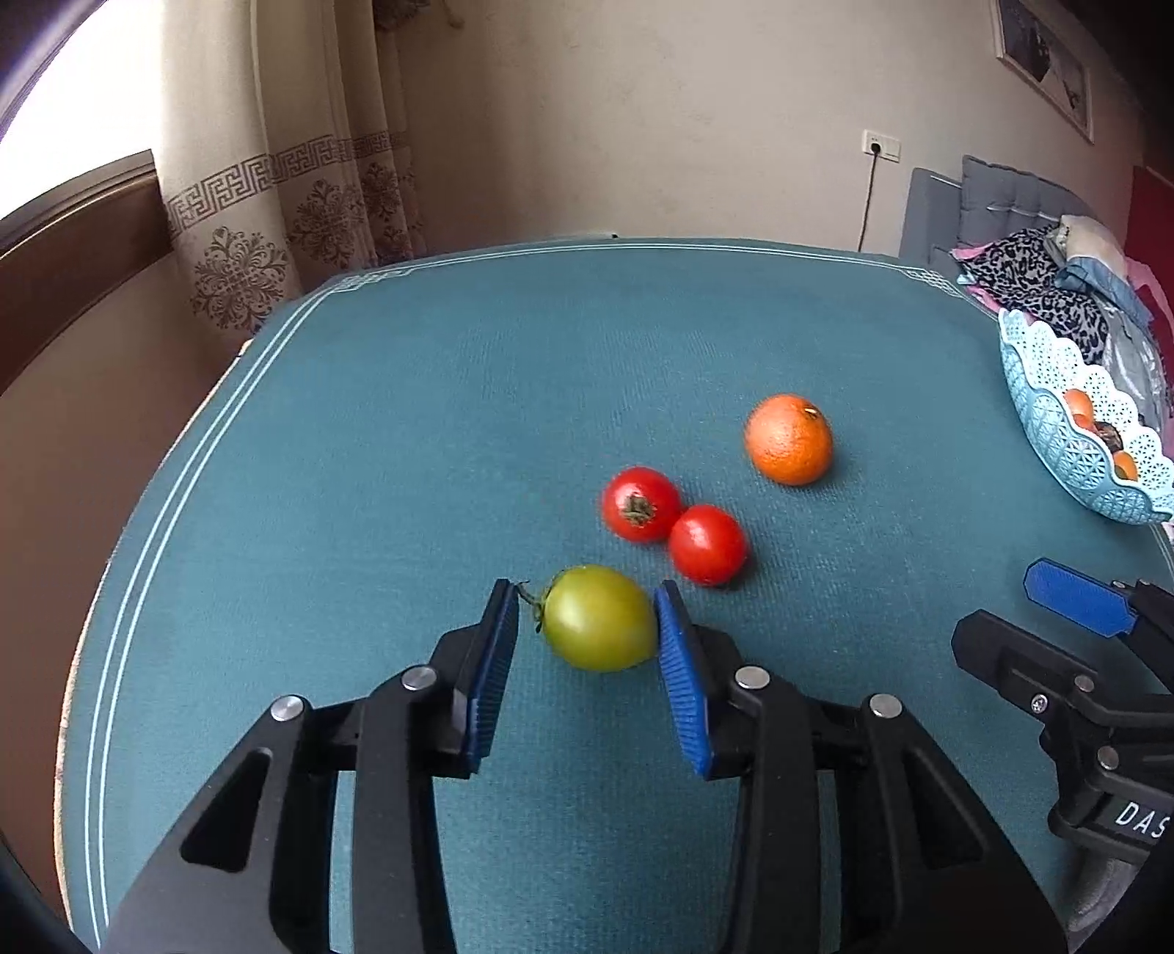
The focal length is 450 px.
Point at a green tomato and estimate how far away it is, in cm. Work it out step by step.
Location: (600, 618)
Edge pixels: (541, 620), (655, 616)
Size in pixels = sqrt((655 - 541)**2 + (620 - 616)**2) = 114 px
True size ~ 2.9 cm
Distance from the camera = focal length * true size / size in pixels = 450 * 2.9 / 114 = 11.4 cm
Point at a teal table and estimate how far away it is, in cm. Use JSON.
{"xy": [439, 410], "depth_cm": 22.3}
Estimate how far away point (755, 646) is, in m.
0.138
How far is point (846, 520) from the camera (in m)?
0.171
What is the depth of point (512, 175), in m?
1.096
